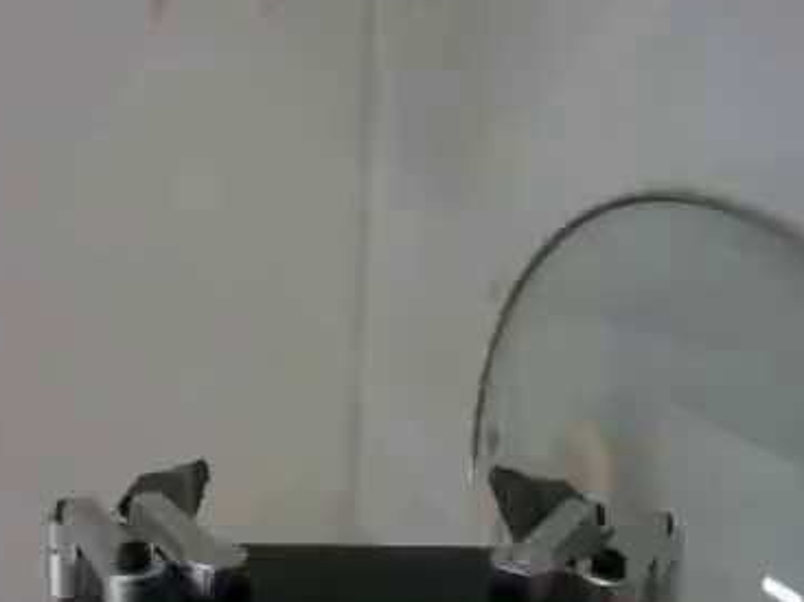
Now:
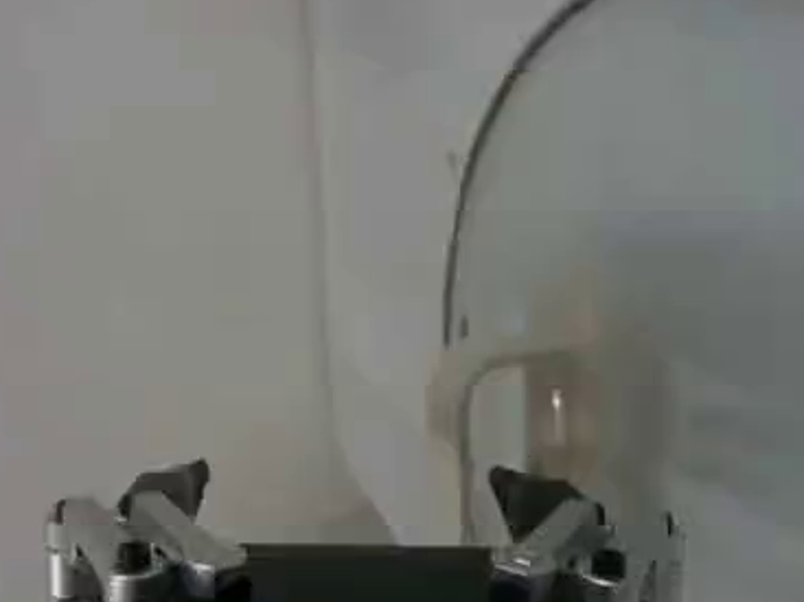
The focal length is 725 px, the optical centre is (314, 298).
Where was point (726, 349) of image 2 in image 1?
[702, 496]
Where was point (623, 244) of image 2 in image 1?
[629, 399]
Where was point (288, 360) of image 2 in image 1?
[320, 439]
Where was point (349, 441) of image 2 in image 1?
[370, 520]
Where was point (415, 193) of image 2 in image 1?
[455, 314]
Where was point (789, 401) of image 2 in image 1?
[746, 544]
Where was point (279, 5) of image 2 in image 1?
[342, 125]
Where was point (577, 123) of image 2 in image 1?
[598, 297]
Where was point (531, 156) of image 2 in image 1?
[559, 312]
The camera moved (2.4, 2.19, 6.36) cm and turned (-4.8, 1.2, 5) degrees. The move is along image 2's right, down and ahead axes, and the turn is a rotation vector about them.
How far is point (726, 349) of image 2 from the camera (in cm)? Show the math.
In image 1: (702, 496)
Lens distortion: small
With the camera's turn undone = (702, 496) rotated by (4.8, -1.2, -5) degrees = (689, 398)
Shift in y = 398 - 349 = 49 px
Pixels from centre = 398 - 298 = 100 px
Depth = (focal length * move down - pixels from centre * move ahead) / shift = (725 * 2.19 - 100 * 6.36) / 49 = (1587.75 - 636) / 49 = 951.75 / 49 = 19.4 cm
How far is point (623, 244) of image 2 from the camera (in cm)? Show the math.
In image 1: (629, 399)
Lens distortion: small
With the camera's turn undone = (629, 399) rotated by (4.8, -1.2, -5) degrees = (614, 310)
Shift in y = 310 - 244 = 66 px
Pixels from centre = 310 - 298 = 12 px
Depth = (focal length * move down - pixels from centre * move ahead) / shift = (725 * 2.19 - 12 * 6.36) / 66 = (1587.75 - 76.32) / 66 = 1511.43 / 66 = 22.9 cm
